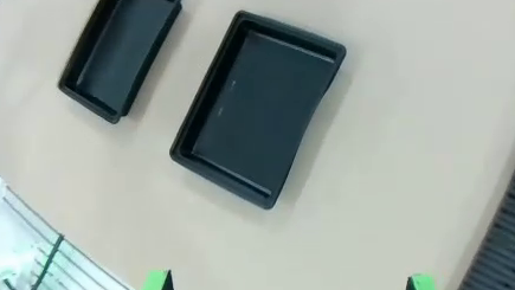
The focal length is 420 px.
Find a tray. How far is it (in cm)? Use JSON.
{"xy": [271, 73], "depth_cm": 47.2}
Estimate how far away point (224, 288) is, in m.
0.471
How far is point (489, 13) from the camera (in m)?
0.402
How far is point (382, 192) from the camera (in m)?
0.425
